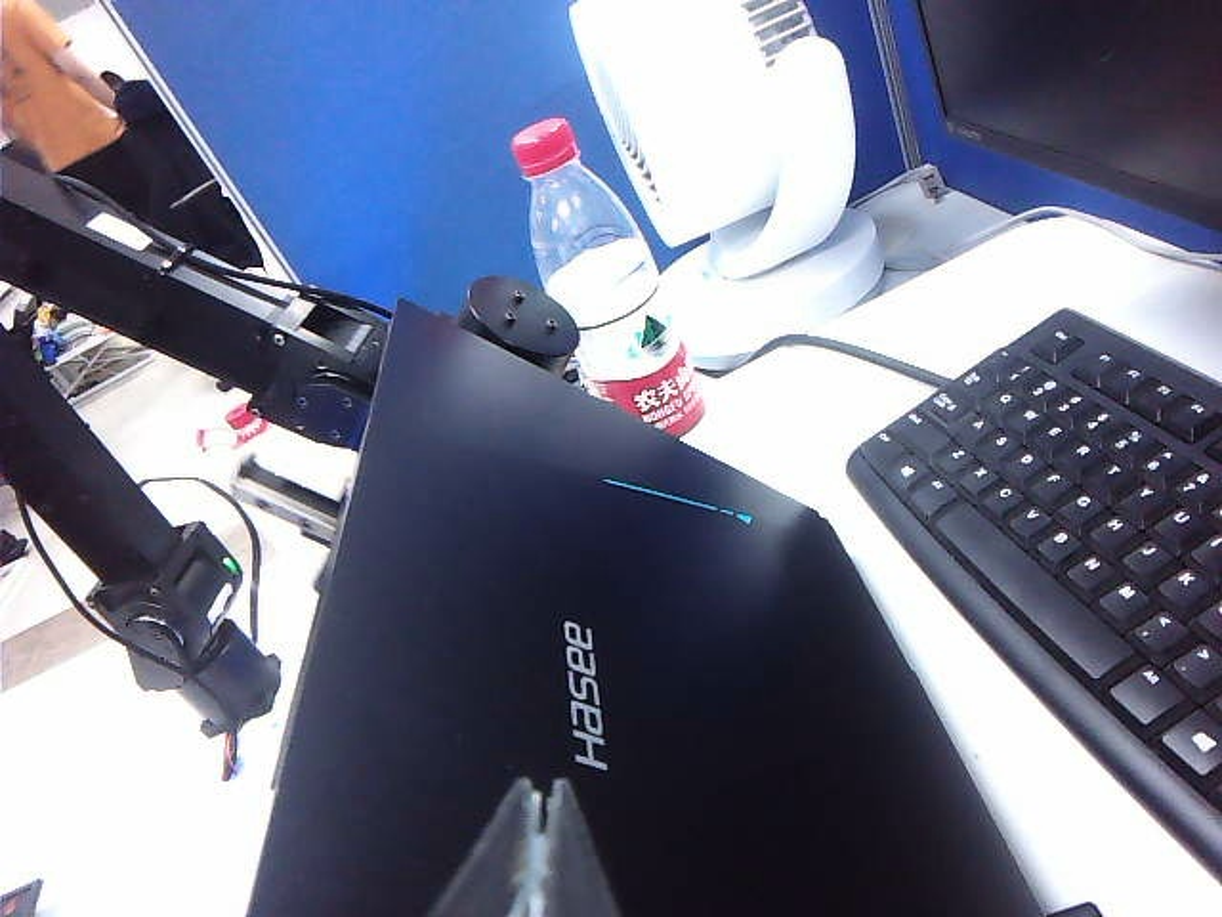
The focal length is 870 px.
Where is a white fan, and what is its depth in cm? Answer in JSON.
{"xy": [722, 96], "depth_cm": 60.7}
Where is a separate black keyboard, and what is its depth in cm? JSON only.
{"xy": [1051, 486], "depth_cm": 38.6}
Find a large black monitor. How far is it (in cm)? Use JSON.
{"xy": [1100, 90], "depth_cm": 33.3}
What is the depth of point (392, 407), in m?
0.27
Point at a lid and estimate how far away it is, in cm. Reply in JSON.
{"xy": [545, 144], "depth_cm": 43.0}
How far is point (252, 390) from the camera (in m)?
0.46
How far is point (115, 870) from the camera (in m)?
0.53
